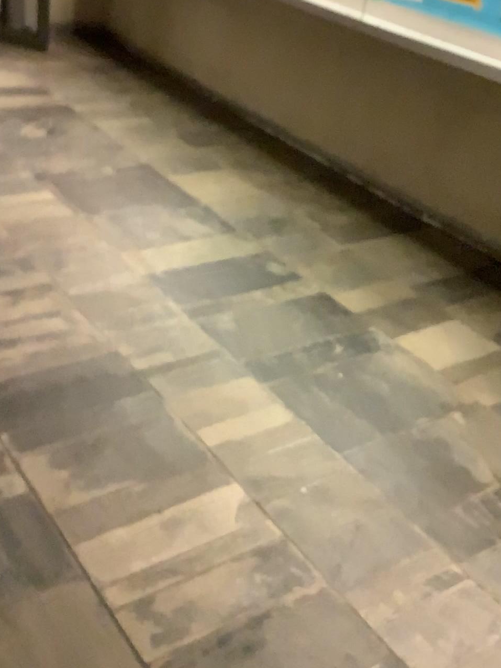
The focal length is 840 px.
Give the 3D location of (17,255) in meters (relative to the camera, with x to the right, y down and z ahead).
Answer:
(-0.82, -0.28, 2.94)

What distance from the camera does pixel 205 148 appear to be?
13.3 feet

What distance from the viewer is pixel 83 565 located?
186 centimetres

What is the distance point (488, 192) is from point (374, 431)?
61.8 inches

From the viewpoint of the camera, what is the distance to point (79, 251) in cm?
302

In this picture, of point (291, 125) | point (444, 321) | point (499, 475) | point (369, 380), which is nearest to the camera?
point (499, 475)

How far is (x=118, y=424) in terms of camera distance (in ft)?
7.46

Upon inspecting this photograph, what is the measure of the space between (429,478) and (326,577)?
48 centimetres

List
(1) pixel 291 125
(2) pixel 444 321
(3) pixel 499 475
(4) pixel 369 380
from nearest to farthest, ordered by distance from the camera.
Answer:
(3) pixel 499 475, (4) pixel 369 380, (2) pixel 444 321, (1) pixel 291 125

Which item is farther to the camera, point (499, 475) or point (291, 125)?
point (291, 125)

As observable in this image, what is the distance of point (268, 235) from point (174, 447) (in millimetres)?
1343

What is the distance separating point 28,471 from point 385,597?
2.89 feet

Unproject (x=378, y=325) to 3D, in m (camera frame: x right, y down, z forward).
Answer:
(0.44, -0.03, 2.90)

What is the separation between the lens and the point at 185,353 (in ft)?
8.52

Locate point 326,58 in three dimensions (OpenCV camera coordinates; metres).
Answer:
(0.39, -1.40, 4.19)

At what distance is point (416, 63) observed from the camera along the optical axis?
3.68m

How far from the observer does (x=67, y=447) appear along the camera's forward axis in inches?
85.4

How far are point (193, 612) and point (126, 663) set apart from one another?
18 cm

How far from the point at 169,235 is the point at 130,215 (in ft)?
0.71

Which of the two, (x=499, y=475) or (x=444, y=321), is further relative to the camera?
(x=444, y=321)

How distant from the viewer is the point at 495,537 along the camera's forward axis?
2.11 metres

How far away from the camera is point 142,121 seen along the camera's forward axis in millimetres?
4183
